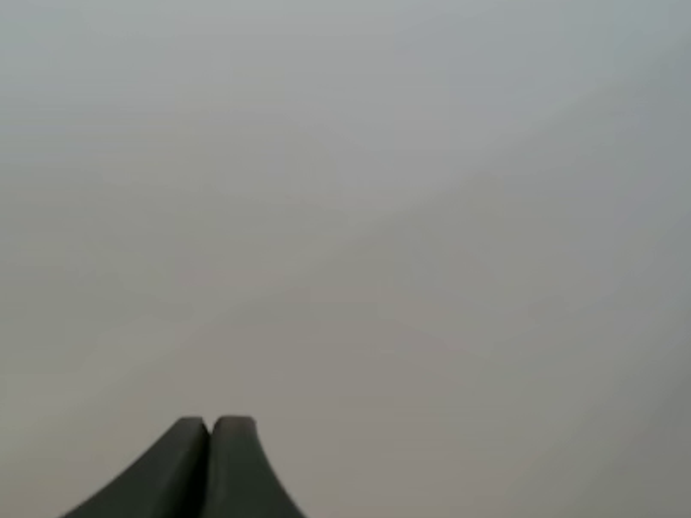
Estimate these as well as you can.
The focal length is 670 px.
What is the distance between the camera and point [383, 18] (centimetres)?
39 cm

Compared to point [54, 249], how much farther from the lens is point [679, 472] (centimetres)?
12 cm

Let me know the depth of point [666, 100]. Use centimetres.
43 cm

